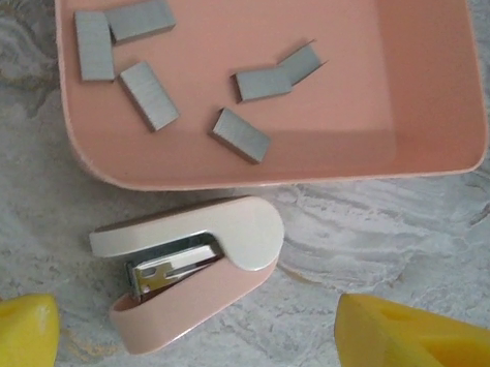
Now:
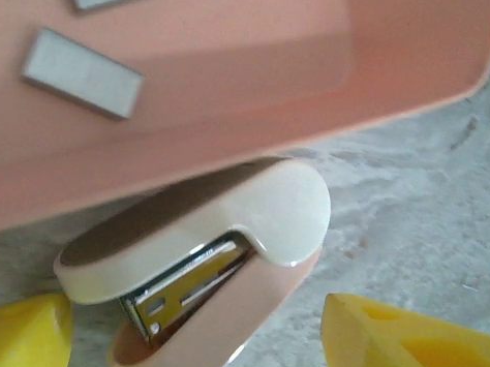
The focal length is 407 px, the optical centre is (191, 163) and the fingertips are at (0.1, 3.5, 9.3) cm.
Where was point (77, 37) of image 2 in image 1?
[239, 115]
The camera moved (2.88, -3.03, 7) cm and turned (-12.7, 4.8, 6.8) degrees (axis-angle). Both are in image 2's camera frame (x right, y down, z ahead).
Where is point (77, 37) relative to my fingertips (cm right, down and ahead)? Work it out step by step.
In image 1: (239, 115)
Lens distortion: small
With the camera's turn undone = (239, 115) rotated by (12.7, -4.8, -6.8) degrees = (194, 17)
Disparity in x = 194 − 77 = 117 px
Pixels from centre = 194 − 191 = 3 px
Depth = (focal length × move right − pixels from centre × move ahead) / disparity = (407 × 2.88 − 3 × 7) / 117 = (1172.16 − 21) / 117 = 1151.16 / 117 = 9.8 cm
Right of the camera = (x − centre x) × depth / focal length = (77 − 191) × 9.8 / 407 = -2.7 cm
Down from the camera = (y − centre y) × depth / focal length = (37 − 163) × 9.8 / 407 = -3.0 cm
From the fingertips = (right, down, depth) − fingertips = (-2.7, -3.0, 9.8) − (0.1, 3.5, 9.3) = (-2.8, -6.5, 0.5) cm
Between the fingers? no
